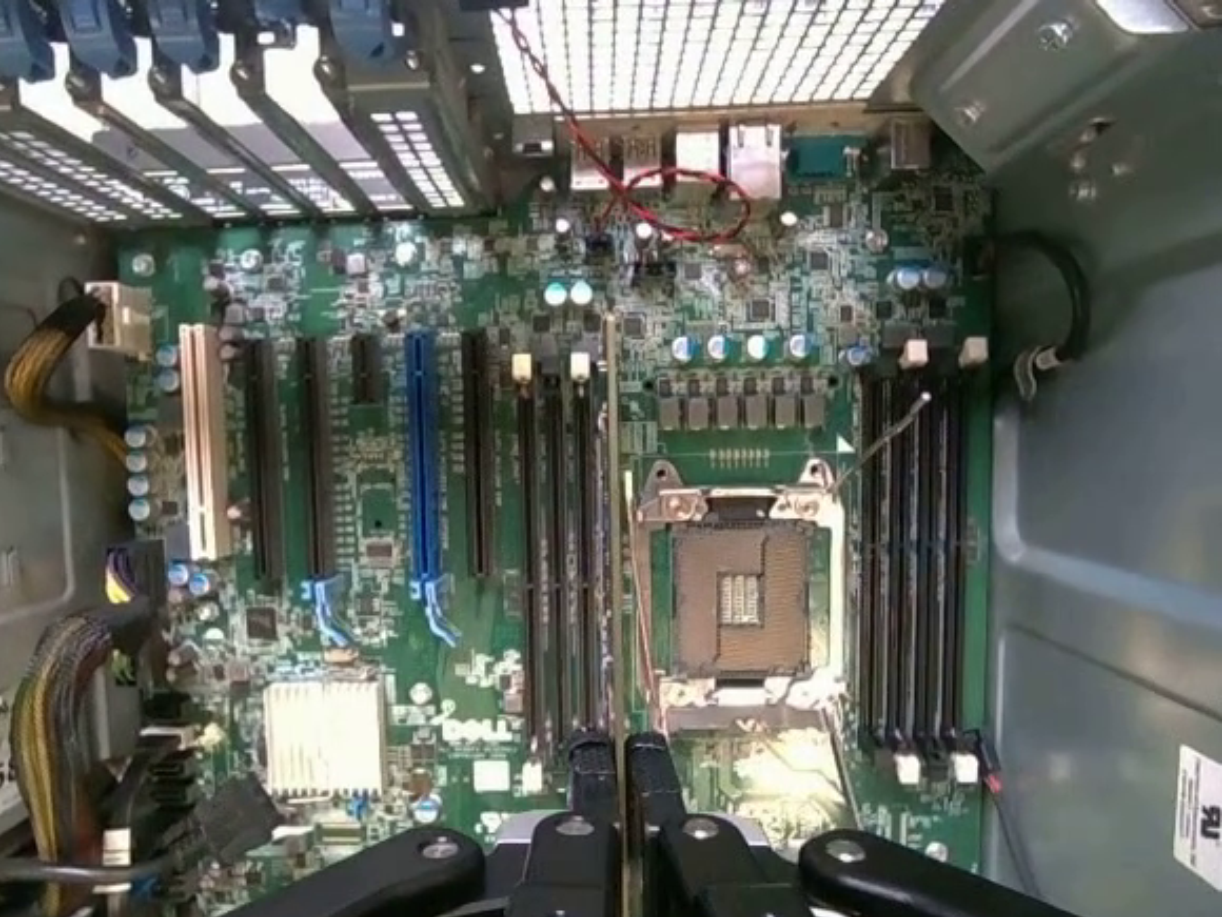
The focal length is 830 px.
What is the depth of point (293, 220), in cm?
30.6
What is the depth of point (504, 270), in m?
0.304
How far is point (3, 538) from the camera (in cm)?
26.0
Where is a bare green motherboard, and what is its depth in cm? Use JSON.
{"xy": [746, 357], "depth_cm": 30.0}
